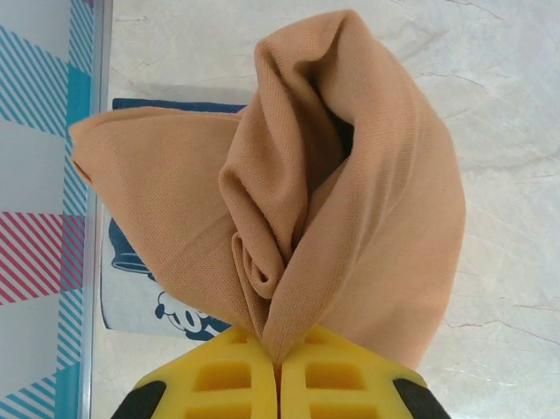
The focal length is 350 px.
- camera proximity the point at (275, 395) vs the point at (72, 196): The point at (275, 395)
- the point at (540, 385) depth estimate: 25cm
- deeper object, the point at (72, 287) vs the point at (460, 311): The point at (72, 287)
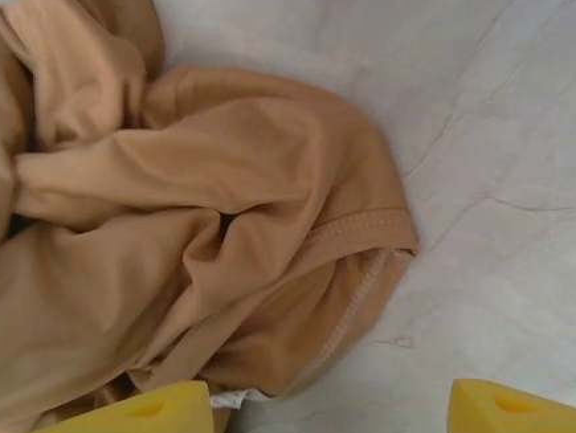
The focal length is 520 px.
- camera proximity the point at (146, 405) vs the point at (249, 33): The point at (146, 405)
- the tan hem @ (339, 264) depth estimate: 20cm
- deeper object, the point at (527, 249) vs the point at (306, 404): The point at (306, 404)
